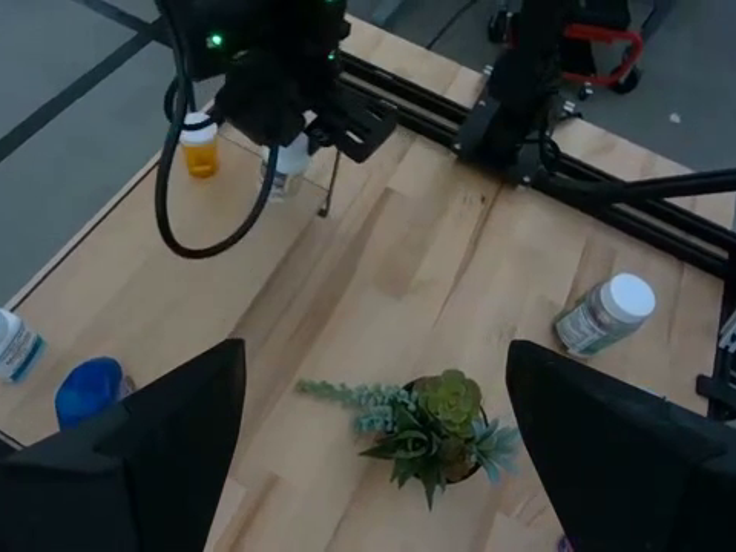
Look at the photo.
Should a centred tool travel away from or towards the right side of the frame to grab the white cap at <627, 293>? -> towards
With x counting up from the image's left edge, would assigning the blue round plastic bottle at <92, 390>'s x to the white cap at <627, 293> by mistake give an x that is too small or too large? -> too small
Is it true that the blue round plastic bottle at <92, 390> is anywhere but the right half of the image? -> yes
